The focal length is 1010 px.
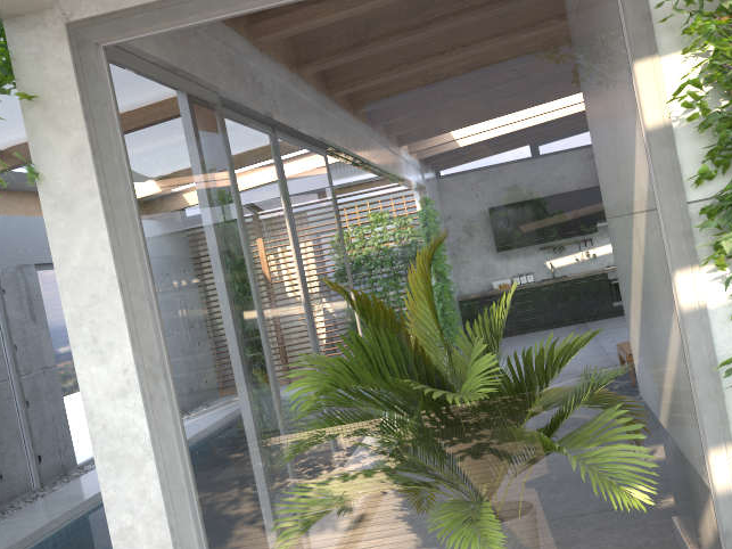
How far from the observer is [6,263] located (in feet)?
37.0

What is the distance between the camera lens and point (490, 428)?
10.5 ft

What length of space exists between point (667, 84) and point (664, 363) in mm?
858

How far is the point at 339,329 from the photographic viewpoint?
3.28 metres

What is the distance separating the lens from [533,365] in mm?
3183

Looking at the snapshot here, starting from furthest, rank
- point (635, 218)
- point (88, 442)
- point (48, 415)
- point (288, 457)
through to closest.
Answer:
point (88, 442), point (48, 415), point (288, 457), point (635, 218)

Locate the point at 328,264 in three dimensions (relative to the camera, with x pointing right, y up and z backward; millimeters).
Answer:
(-121, 31, -3273)

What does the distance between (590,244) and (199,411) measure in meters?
1.39

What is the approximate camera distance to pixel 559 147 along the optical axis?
315 cm

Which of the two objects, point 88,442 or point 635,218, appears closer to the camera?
point 635,218

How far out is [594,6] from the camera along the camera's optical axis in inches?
123

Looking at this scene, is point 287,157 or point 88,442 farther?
point 88,442

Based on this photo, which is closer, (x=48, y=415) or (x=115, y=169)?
(x=115, y=169)

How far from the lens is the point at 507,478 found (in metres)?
3.21

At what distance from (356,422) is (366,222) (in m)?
0.65

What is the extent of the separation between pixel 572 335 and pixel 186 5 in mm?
1621

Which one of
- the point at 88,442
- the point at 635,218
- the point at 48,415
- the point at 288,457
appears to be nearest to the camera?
the point at 635,218

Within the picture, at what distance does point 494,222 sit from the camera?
10.4ft

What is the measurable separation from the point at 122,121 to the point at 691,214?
1852 millimetres

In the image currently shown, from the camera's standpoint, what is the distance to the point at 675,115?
307 cm

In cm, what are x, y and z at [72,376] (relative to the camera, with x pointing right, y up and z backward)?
(-359, -125, -1242)

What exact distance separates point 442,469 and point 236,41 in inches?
60.5

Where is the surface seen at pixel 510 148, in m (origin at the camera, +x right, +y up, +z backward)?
(0.45, 0.40, -3.17)
